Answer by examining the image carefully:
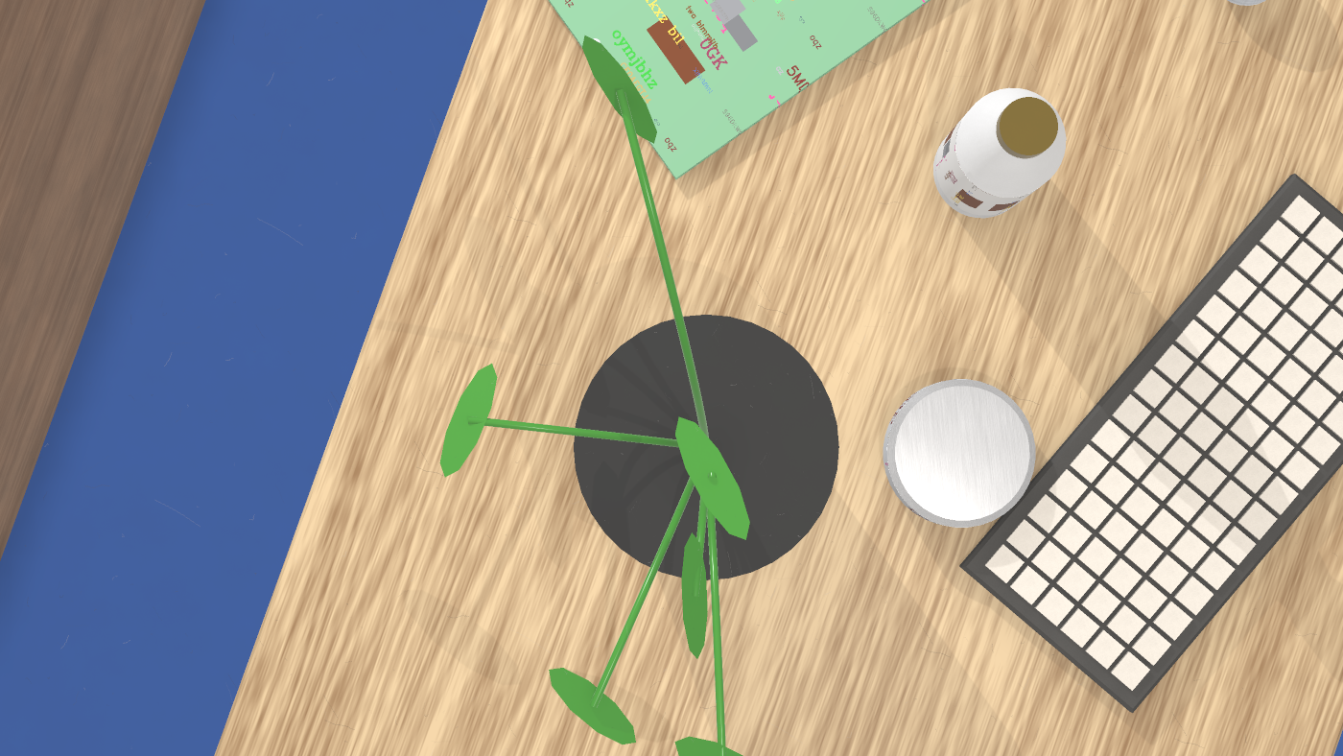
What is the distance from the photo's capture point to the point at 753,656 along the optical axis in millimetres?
1360

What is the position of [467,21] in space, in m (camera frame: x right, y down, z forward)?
(-0.181, -0.316, 2.067)

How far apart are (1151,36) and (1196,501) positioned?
0.274 m

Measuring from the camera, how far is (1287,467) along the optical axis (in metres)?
1.347

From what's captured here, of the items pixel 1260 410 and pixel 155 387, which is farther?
pixel 155 387

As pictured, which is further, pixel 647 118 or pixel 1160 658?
pixel 1160 658

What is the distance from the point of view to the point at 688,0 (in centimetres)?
136.4

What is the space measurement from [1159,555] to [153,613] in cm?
102.4

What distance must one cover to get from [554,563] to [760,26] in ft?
1.103

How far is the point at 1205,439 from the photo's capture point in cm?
134.8

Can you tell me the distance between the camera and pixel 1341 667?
1.360 m

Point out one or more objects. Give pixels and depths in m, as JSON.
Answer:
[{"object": "can", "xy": [959, 453], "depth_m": 1.329}]

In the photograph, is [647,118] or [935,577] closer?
[647,118]

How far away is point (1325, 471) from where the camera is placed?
1350 millimetres

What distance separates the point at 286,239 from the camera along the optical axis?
2.060 metres

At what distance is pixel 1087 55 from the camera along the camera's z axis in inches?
54.03

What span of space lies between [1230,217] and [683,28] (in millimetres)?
340

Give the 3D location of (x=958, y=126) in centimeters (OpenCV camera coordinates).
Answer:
(15.6, -13.7, 126.6)
